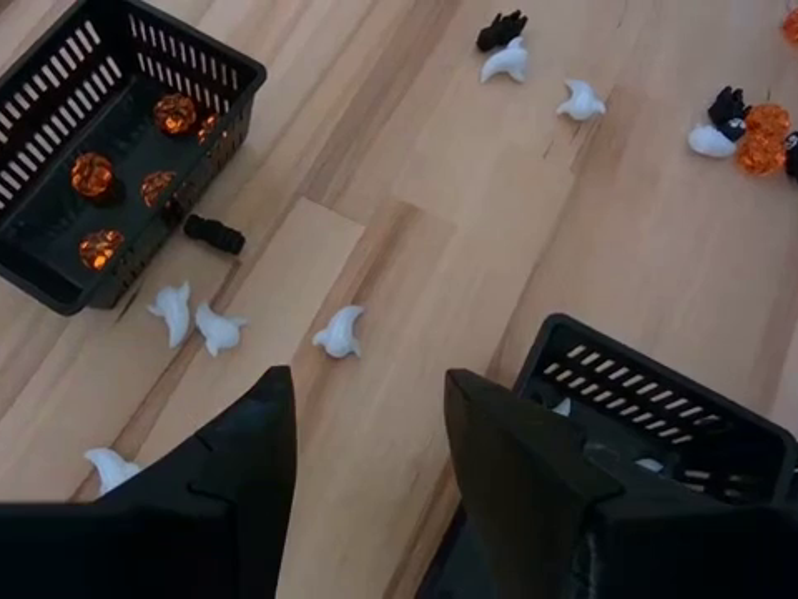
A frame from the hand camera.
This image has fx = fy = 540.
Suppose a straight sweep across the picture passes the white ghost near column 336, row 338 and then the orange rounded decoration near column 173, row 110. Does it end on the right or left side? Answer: Left.
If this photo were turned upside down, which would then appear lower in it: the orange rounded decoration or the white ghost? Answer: The orange rounded decoration.
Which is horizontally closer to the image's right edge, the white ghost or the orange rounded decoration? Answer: The white ghost.
